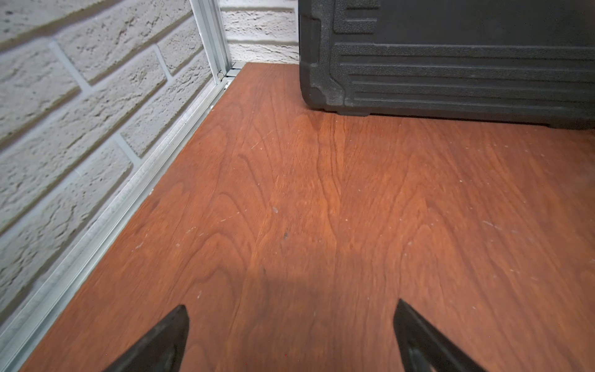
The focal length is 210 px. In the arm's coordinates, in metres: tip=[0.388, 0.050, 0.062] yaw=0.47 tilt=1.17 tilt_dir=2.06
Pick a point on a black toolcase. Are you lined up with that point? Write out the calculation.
Black toolcase: at (450, 64)
Going straight down, the gripper lands at: (298, 328)
Error right in the image: about 0.155 m
Error up in the image: about 0.195 m
Image right, in the arm's axes = (cos(yaw), sin(yaw)) = (cos(0.47), sin(0.47)) = (0.892, 0.453)
Image up, in the arm's axes = (-sin(yaw), cos(yaw)) = (-0.453, 0.892)
Move = error right * image right + error up * image up = 0.155 * (0.892, 0.453) + 0.195 * (-0.453, 0.892) = (0.050, 0.244) m
Target = tip + move = (0.388, 0.050) + (0.050, 0.244) = (0.438, 0.294) m
Distance to move = sqrt(0.050^2 + 0.244^2) = 0.249 m
Lined up (within 0.02 m)? 0.249 >= 0.02, so no
